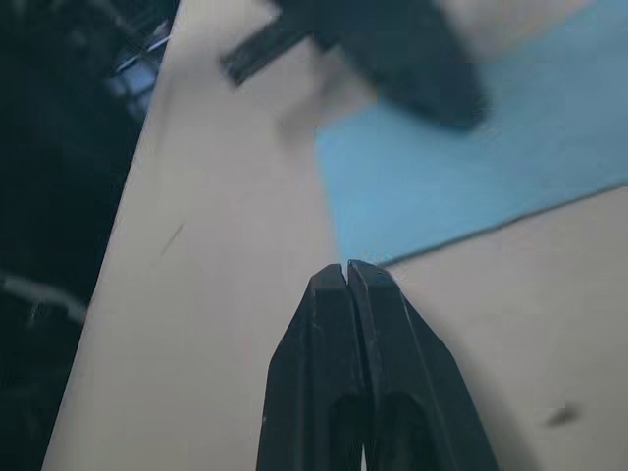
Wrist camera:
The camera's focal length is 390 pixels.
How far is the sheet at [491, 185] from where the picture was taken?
The depth of the sheet at [491, 185] is 108 mm.
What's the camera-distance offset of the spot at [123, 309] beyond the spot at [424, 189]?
From the viewpoint, the spot at [123, 309] is farther than the spot at [424, 189] by approximately 50 mm.
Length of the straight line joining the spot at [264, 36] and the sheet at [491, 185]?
The estimated distance from the sheet at [491, 185] to the spot at [264, 36] is 102 mm.
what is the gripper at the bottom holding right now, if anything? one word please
nothing
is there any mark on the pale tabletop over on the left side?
yes, there's a short, thin dark line on it, like a scratch or pen mark.
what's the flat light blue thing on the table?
it looks like a plain thin sheet or mat with straight edges, though it's too blurry to tell what it's made of.
